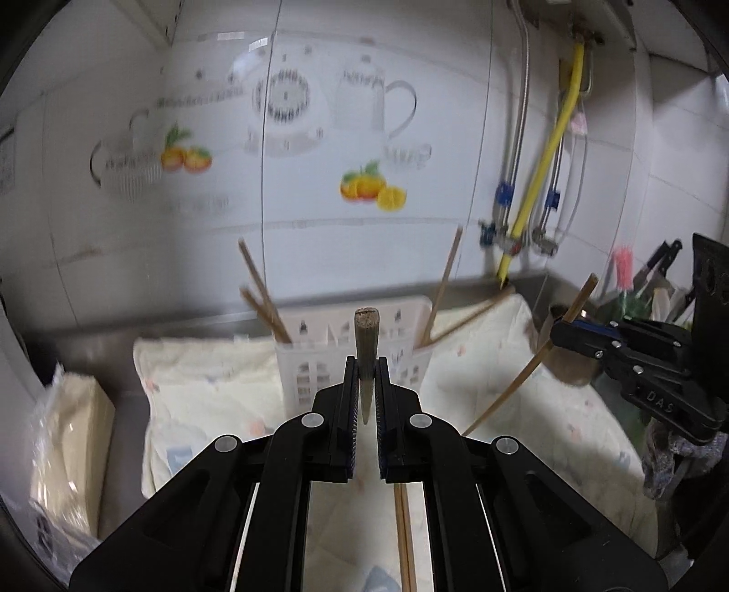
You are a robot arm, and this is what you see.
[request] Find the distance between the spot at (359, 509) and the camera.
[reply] 23.9 cm.
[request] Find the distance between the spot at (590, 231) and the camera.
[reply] 48.3 cm.
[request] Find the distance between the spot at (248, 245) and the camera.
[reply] 32.7 cm.
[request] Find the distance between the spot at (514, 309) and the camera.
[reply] 56.1 cm.
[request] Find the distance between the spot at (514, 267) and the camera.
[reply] 56.1 cm.
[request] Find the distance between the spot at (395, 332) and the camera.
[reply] 37.2 cm.
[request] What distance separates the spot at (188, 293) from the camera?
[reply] 32.0 cm.
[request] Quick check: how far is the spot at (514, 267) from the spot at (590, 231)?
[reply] 22.1 cm.
